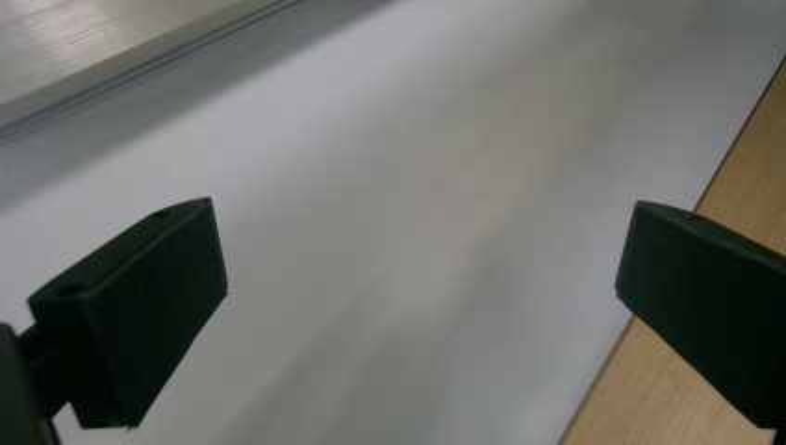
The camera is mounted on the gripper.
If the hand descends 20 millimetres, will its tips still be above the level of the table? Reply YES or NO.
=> YES.
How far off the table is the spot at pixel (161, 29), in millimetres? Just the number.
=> 15
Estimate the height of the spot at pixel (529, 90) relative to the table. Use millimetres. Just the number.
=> 0
